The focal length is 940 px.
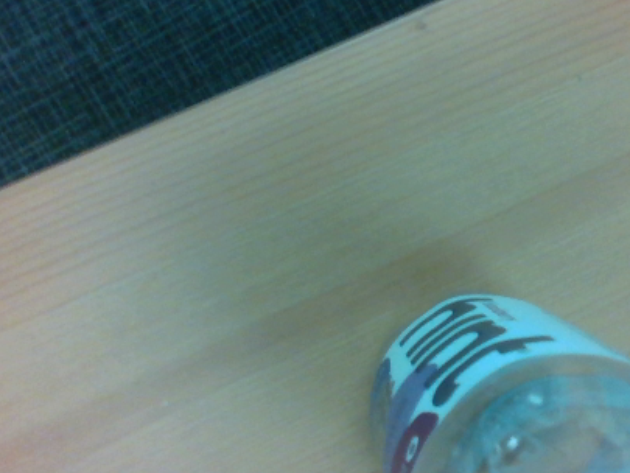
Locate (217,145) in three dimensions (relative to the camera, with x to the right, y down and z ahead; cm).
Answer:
(-2.6, -2.5, 25.5)

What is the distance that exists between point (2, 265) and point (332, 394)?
0.094m

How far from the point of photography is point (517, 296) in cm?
26.1

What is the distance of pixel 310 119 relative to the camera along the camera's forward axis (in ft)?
0.838

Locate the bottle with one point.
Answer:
(556,445)

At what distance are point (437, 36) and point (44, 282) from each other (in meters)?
0.124

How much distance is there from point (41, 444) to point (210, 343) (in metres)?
0.051

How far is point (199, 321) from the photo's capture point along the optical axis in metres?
0.259

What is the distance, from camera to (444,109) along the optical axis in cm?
25.7

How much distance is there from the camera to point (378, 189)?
0.846 ft

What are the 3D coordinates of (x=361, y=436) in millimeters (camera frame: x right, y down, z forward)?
(13, 55, 264)

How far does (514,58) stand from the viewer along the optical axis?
0.839 feet

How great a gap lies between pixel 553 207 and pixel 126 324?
0.121 metres

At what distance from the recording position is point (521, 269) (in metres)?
0.261

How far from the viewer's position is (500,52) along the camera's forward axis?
0.839ft
